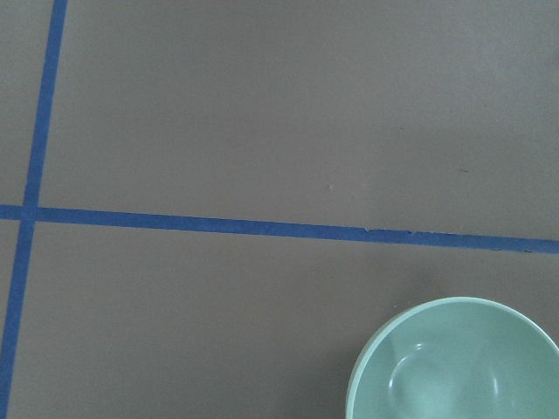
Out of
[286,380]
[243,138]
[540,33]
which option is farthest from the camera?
[540,33]

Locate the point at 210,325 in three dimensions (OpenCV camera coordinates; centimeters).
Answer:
(-4.7, 7.7, 27.5)

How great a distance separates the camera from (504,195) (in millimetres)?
300

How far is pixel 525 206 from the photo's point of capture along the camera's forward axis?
0.300 m

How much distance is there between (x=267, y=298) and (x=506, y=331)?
0.517 feet

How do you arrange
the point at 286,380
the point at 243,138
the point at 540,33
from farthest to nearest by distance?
the point at 540,33 → the point at 243,138 → the point at 286,380

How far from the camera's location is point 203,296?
277mm

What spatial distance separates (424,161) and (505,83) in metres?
0.092

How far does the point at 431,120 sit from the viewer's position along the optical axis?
0.305 meters

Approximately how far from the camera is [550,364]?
0.844ft

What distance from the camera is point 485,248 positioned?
29.3 centimetres

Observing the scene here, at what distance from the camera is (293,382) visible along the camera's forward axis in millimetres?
273

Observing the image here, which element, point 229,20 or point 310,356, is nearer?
point 310,356

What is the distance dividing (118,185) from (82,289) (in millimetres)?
74

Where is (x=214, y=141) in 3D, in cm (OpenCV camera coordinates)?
(-4.7, -5.0, 29.2)

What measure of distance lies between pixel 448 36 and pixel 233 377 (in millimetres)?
299

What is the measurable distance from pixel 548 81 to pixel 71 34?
1.195ft

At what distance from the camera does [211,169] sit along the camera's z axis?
0.950 feet

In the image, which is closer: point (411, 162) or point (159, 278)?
point (159, 278)

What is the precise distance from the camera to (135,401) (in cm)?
26.5

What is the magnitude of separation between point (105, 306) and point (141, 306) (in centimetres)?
2.4

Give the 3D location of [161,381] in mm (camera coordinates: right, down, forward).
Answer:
(-78, 112, 268)

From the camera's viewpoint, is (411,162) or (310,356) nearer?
(310,356)
